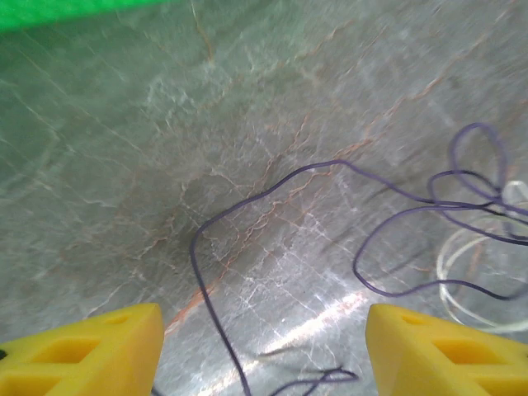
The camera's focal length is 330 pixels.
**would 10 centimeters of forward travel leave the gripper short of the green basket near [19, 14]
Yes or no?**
No.

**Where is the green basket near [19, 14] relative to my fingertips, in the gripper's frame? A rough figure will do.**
It's 9 centimeters to the left, 8 centimeters up and 7 centimeters forward.

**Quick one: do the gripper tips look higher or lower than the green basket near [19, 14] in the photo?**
In the photo, the gripper tips appear lower than the green basket near [19, 14].

